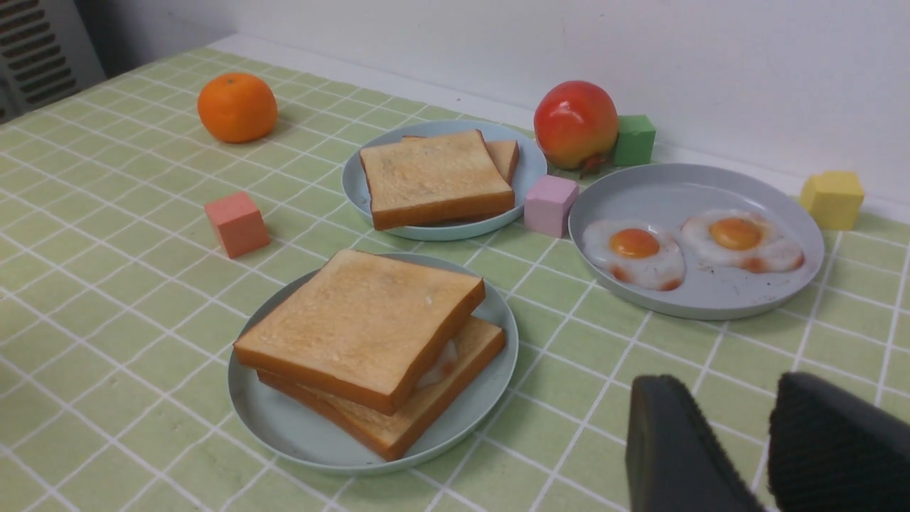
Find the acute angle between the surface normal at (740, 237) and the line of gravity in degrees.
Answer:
8
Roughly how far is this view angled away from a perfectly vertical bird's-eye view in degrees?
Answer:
52
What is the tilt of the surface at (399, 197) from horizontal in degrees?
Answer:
1
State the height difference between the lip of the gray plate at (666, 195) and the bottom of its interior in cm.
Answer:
1.7
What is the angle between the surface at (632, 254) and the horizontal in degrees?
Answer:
8
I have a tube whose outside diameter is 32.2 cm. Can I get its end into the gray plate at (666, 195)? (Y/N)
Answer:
N
